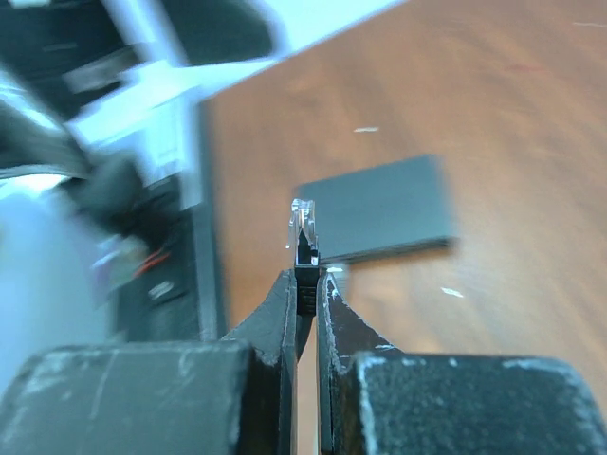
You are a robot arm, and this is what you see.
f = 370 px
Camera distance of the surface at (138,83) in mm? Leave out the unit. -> 630
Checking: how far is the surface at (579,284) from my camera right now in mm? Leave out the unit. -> 306
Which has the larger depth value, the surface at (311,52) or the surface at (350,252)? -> surface at (311,52)
